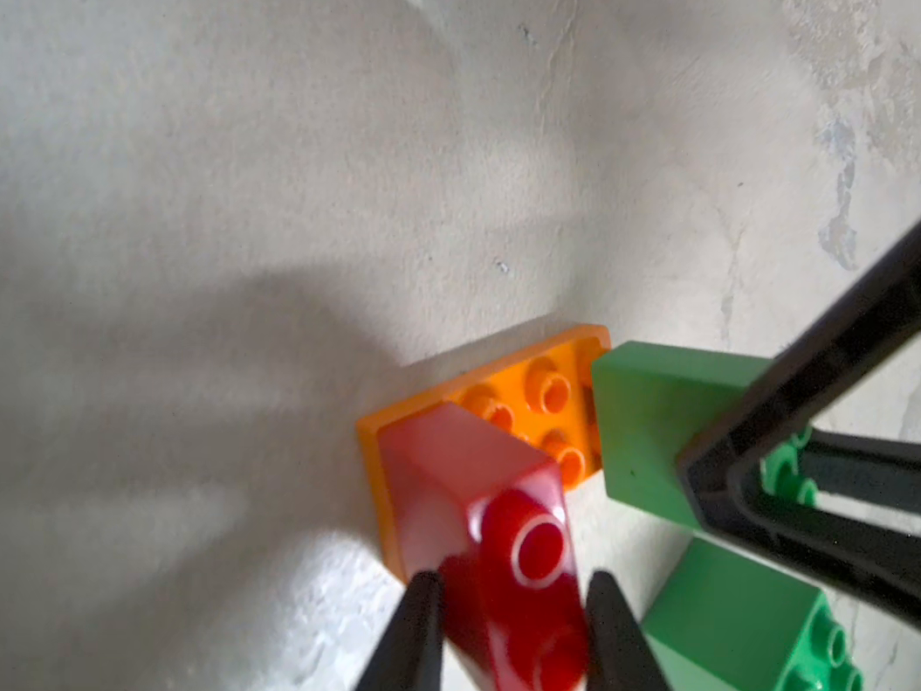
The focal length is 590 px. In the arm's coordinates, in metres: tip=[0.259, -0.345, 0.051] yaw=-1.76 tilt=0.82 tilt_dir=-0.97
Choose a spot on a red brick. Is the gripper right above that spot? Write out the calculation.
Red brick: pixel (488, 534)
Where the gripper would land: (519, 602)
Error right in the image: about -0.012 m
Error up in the image: about 0.015 m
Image right, in the arm's axes = (cos(yaw), sin(yaw)) = (cos(-1.76), sin(-1.76)) = (-0.188, -0.982)
Image up, in the arm's axes = (-sin(yaw), cos(yaw)) = (0.982, -0.188)
Move = error right * image right + error up * image up = -0.012 * (-0.188, -0.982) + 0.015 * (0.982, -0.188) = (0.017, 0.009) m
New position = tip + move = (0.259, -0.345) + (0.017, 0.009) = (0.276, -0.336) m
Distance to move = sqrt(0.017^2 + 0.009^2) = 0.019 m
Lined up (within 0.02 m)? 0.019 < 0.02, so yes
